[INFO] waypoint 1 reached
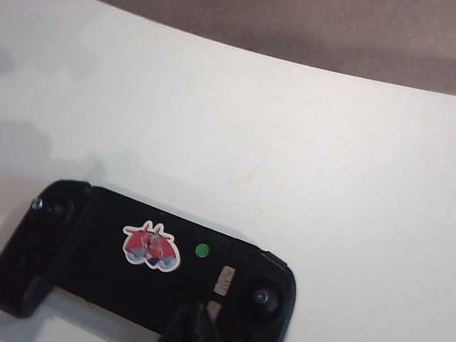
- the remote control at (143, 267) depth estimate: 0.30 m
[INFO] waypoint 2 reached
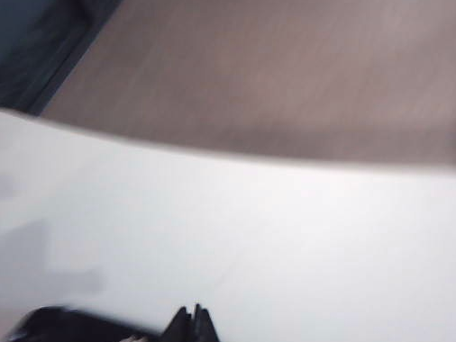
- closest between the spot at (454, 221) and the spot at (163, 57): the spot at (454, 221)
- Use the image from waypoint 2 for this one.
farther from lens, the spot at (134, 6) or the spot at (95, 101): the spot at (134, 6)
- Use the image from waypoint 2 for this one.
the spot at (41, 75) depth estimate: 1.66 m
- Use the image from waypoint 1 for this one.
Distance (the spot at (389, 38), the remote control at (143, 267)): 1.16 m
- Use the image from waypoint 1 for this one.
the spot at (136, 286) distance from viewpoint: 0.29 m
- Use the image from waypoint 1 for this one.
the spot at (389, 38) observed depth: 1.21 m
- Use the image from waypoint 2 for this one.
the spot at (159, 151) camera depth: 0.45 m
